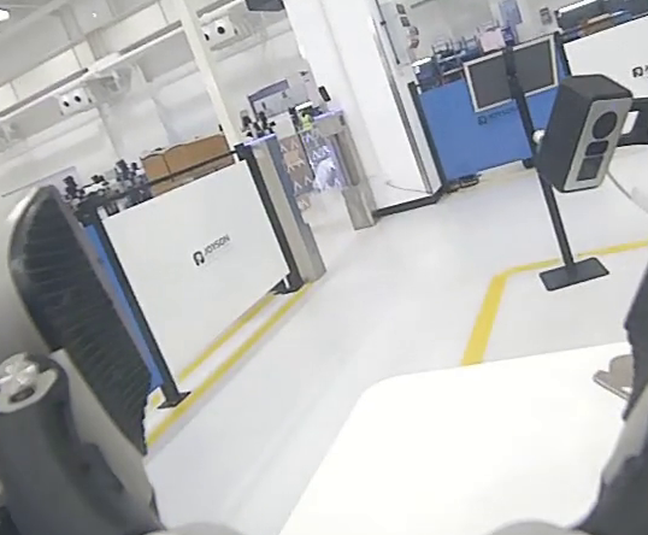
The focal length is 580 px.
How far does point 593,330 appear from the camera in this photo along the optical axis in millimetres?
2207

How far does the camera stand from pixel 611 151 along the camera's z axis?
330 mm

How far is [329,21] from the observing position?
4.459 m

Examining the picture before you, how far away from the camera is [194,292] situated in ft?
11.648

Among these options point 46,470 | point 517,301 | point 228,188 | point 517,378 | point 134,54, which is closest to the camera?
point 46,470

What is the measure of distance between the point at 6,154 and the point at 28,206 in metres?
7.737

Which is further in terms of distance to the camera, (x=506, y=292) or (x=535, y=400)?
(x=506, y=292)

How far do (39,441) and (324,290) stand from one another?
385.1cm

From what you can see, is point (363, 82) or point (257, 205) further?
point (363, 82)

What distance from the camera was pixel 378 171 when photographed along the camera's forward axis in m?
4.905

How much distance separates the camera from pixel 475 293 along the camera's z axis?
116.17 inches

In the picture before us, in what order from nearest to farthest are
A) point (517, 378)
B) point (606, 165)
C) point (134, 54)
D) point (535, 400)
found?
point (606, 165)
point (535, 400)
point (517, 378)
point (134, 54)

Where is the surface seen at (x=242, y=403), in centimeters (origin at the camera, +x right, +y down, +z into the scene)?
(-38.0, 63.4, 285.2)

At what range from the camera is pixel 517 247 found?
10.745ft

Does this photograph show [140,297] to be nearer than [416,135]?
Yes

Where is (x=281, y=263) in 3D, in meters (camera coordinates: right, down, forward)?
(-0.299, -0.032, 4.161)

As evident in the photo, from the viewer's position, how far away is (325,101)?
4.834 metres

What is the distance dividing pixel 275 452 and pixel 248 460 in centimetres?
11.6

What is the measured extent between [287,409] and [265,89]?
401.5 cm

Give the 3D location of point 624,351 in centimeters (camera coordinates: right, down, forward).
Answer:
(39.6, 11.2, 74.8)

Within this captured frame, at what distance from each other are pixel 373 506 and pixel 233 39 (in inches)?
236.46

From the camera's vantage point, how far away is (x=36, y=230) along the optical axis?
0.097 metres

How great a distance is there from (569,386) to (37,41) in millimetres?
7404
